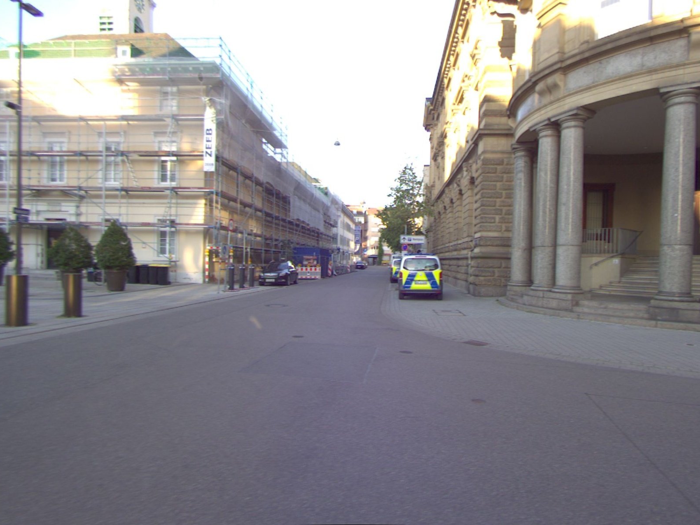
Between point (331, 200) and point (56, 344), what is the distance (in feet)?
219

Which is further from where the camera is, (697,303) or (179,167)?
(179,167)

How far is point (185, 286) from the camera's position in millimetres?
21362

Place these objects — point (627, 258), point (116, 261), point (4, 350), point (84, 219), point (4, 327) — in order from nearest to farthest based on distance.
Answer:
point (4, 350) → point (4, 327) → point (627, 258) → point (116, 261) → point (84, 219)

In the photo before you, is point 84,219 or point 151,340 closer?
point 151,340

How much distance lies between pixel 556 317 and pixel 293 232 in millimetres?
42254

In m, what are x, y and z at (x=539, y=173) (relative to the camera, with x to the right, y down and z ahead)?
(6.19, -2.79, 13.98)

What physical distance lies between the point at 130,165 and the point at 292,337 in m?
22.6

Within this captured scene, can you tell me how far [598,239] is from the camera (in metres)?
19.7

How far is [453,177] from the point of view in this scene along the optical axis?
27.1m

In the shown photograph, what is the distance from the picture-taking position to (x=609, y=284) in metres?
16.1

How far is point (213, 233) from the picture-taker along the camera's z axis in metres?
28.1

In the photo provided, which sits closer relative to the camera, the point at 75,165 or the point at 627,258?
the point at 627,258

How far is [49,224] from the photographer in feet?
88.2

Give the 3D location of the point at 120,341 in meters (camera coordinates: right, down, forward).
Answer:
(-3.84, 1.27, 7.25)

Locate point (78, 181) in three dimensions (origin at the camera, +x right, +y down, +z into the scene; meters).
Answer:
(-16.52, -4.71, 26.45)

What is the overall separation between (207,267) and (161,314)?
16541mm

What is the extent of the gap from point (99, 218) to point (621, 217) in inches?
992

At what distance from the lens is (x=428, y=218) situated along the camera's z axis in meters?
46.7

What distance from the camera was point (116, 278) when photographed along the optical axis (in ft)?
63.7

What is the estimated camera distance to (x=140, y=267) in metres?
23.8

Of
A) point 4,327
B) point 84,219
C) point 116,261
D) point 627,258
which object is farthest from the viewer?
point 84,219

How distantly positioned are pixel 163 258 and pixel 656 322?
938 inches
